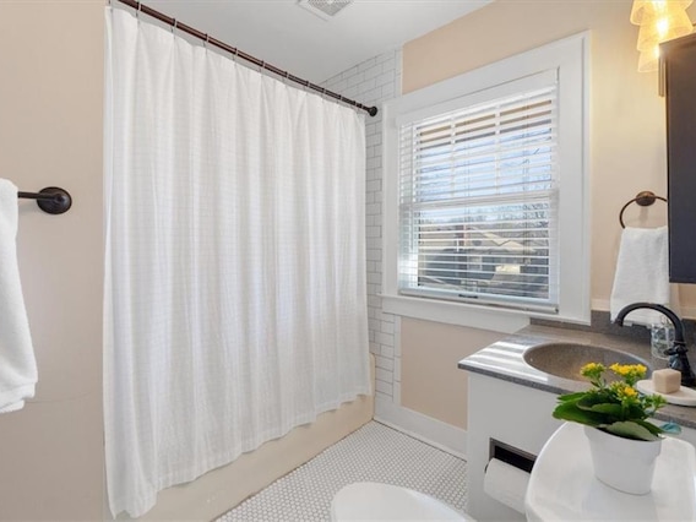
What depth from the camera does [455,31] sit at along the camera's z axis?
1.98m

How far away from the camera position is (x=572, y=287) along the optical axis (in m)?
1.62

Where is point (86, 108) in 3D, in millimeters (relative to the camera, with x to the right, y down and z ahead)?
(-643, -374, 830)

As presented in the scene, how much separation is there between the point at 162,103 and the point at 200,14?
912 millimetres

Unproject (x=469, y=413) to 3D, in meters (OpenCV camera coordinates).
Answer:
(0.42, 0.53, 1.22)

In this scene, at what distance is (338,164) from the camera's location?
2.08 m

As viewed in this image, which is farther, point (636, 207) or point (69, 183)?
point (636, 207)

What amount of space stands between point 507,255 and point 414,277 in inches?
23.1

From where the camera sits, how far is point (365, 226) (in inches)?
94.9

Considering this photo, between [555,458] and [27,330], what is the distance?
1086mm

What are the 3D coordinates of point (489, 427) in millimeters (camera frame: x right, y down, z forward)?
(469, 553, 1177)

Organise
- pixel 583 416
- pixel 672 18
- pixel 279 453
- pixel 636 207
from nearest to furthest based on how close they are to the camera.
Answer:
1. pixel 583 416
2. pixel 672 18
3. pixel 636 207
4. pixel 279 453

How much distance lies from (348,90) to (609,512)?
2536 mm

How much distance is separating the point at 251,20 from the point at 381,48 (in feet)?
2.66

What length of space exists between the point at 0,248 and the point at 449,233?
1.91 meters

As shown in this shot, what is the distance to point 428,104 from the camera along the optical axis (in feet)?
6.82

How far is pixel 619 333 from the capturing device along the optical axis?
151cm

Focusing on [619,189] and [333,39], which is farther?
[333,39]

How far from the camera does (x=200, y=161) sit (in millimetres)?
1451

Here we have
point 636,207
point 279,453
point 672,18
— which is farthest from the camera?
point 279,453

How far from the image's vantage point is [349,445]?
211 centimetres

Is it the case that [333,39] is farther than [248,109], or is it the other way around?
[333,39]

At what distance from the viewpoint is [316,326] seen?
197 centimetres
